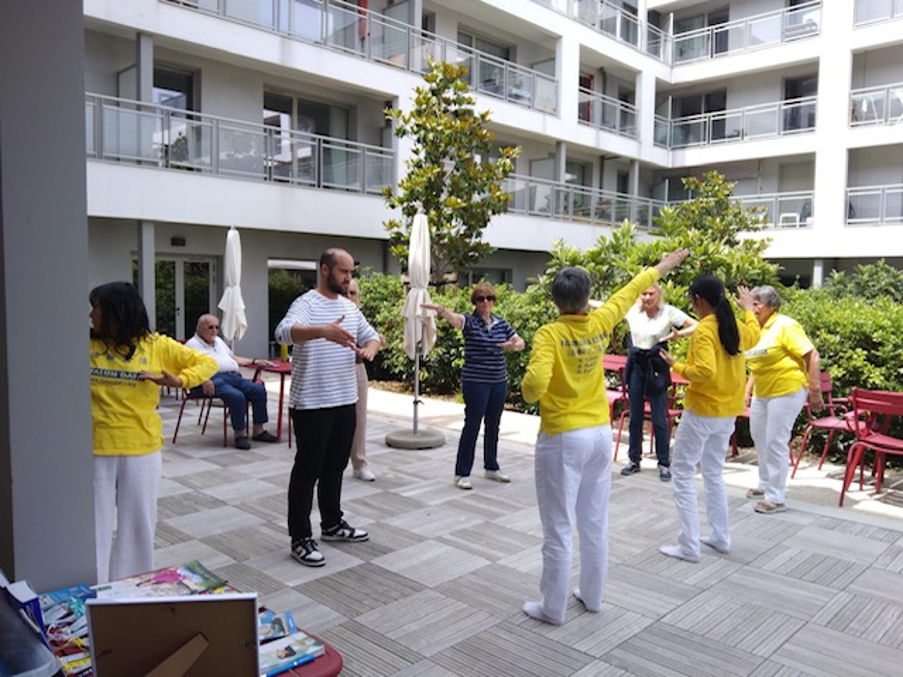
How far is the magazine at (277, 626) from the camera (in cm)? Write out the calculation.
Opposite edges: (258, 627), (297, 628)
Real size ≈ 11.4 cm
Size in pixels = √((297 - 258)² + (628 - 627)²) = 39 px
Focal length ≈ 720 px
Depth = focal length · real size / size in pixels = 720 · 11.4 / 39 = 210.5 cm
